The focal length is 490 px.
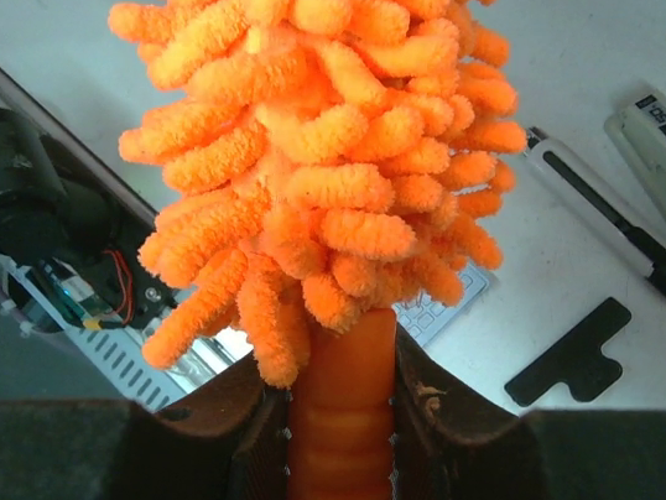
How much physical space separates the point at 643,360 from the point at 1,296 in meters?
0.526

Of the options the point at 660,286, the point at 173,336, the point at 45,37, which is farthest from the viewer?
the point at 45,37

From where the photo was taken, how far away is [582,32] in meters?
0.374

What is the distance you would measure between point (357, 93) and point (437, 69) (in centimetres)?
1.6

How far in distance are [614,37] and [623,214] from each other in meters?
0.139

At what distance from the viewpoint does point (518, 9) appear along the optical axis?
388 mm

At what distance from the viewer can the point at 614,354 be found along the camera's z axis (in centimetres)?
33.4

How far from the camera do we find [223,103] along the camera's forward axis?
3.63 inches

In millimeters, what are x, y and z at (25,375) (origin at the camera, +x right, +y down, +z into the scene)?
(-269, 110, 429)

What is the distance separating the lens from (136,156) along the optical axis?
9.7 centimetres

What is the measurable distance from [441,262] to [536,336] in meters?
0.275

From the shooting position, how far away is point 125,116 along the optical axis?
451 mm

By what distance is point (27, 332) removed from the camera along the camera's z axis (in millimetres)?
433

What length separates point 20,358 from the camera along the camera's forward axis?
433 mm

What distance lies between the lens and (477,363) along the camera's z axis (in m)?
0.353

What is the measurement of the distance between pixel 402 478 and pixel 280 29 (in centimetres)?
8.6

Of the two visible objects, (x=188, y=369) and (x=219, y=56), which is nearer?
(x=219, y=56)

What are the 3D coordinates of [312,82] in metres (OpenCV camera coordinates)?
(-0.004, -0.031, 0.093)

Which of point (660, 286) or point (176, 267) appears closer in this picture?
point (176, 267)

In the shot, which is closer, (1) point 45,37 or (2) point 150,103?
(2) point 150,103

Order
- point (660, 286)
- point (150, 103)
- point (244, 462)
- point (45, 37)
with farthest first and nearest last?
point (45, 37)
point (150, 103)
point (660, 286)
point (244, 462)

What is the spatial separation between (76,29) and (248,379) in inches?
19.87

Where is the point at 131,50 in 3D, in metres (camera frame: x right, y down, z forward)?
(-0.184, -0.183, 0.462)
